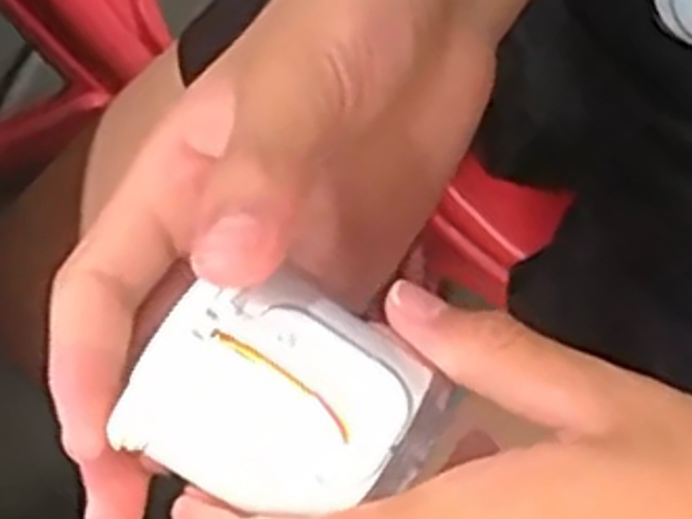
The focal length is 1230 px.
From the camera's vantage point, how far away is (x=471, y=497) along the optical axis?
261 millimetres

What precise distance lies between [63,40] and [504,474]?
2.592 ft

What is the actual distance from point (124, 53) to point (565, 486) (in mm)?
849

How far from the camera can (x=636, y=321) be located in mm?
558

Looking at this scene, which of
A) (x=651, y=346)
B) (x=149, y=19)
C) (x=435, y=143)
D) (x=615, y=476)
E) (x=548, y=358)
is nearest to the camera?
(x=615, y=476)

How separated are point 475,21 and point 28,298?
86.5 centimetres

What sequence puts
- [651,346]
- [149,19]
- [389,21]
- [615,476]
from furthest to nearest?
1. [149,19]
2. [651,346]
3. [389,21]
4. [615,476]

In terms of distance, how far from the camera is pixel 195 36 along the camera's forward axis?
654 mm

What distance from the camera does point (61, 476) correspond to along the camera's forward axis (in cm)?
117.3

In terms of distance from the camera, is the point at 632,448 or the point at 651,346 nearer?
the point at 632,448

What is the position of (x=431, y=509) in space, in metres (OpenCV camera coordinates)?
(0.018, 0.053, 0.262)

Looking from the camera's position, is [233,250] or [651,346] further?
[651,346]

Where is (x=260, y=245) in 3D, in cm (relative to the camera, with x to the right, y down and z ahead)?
(-1.8, -0.3, 26.9)

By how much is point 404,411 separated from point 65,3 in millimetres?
748

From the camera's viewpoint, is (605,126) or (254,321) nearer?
(254,321)

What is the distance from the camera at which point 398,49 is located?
31.9 cm

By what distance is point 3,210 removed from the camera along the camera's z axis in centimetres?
111.7

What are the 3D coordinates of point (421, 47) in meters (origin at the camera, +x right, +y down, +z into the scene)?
(0.020, -0.056, 0.326)

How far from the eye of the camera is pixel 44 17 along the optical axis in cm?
94.2

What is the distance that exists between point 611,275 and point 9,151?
2.157ft

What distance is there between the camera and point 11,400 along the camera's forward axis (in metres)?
1.148

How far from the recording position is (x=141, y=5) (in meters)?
1.067
